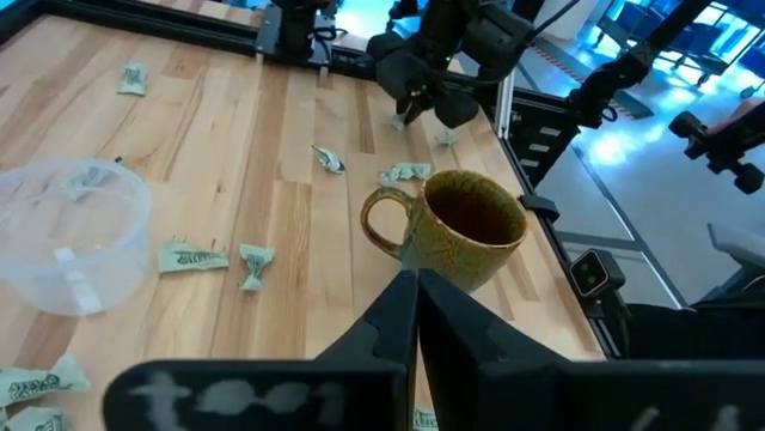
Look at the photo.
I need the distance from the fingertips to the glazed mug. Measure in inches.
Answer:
about 8.4 inches
